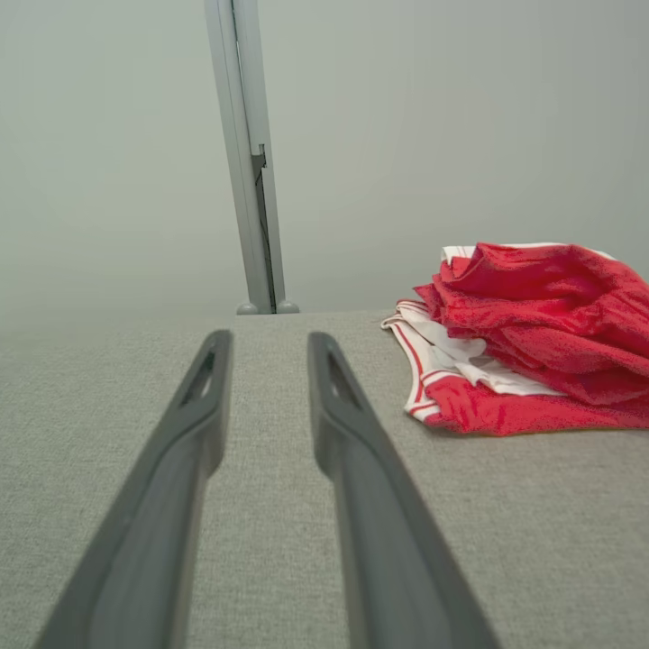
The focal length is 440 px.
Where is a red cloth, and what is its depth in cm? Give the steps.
Location: (576, 323)
Edge pixels: (579, 246), (585, 427)
Span in the image = sqrt((585 - 579)^2 + (427 - 246)^2) = 181 px
True span: about 11.1 cm
Depth = focal length * true span / span in the image = 440 * 11.1 / 181 = 27.0 cm
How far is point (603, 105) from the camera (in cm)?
59.2
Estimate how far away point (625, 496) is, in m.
0.225
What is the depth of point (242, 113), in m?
0.654
